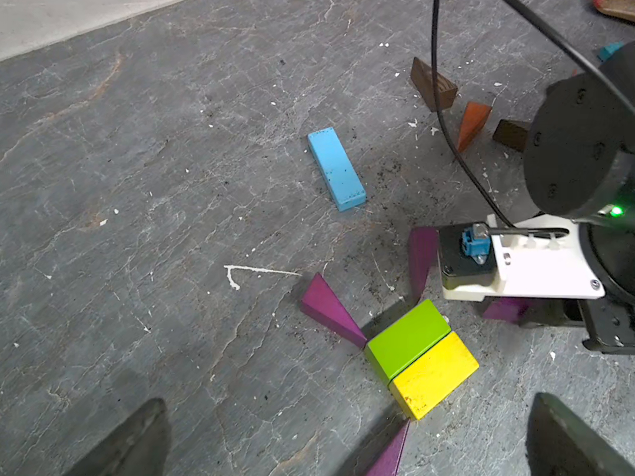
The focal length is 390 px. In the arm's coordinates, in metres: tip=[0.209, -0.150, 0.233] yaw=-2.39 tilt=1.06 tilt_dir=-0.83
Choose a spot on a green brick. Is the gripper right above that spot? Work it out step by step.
Green brick: pixel (419, 329)
Spot straight below the gripper: (342, 461)
Gap right in the image: about 0.058 m
Gap up in the image: about 0.078 m
Image right, in the arm's axes = (cos(yaw), sin(yaw)) = (cos(-2.39), sin(-2.39)) = (-0.731, -0.683)
Image up, in the arm's axes = (-sin(yaw), cos(yaw)) = (0.683, -0.731)
Move = gap right * image right + gap up * image up = 0.058 * (-0.731, -0.683) + 0.078 * (0.683, -0.731) = (0.011, -0.097) m
Goal = tip + move = (0.209, -0.150) + (0.011, -0.097) = (0.220, -0.247) m
Length of the move = sqrt(0.011^2 + (-0.097)^2) = 0.098 m
Lined up (within 0.02 m)? 0.098 >= 0.02, so no
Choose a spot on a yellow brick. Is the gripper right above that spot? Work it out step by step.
Yellow brick: pixel (442, 368)
Spot straight below the gripper: (342, 461)
Gap right in the image: about 0.072 m
Gap up in the image: about 0.052 m
Image right, in the arm's axes = (cos(yaw), sin(yaw)) = (cos(-2.39), sin(-2.39)) = (-0.731, -0.683)
Image up, in the arm's axes = (-sin(yaw), cos(yaw)) = (0.683, -0.731)
Move = gap right * image right + gap up * image up = 0.072 * (-0.731, -0.683) + 0.052 * (0.683, -0.731) = (-0.017, -0.087) m
Goal = tip + move = (0.209, -0.150) + (-0.017, -0.087) = (0.192, -0.237) m
Length of the move = sqrt((-0.017)^2 + (-0.087)^2) = 0.089 m
Lined up (within 0.02 m)? 0.089 >= 0.02, so no
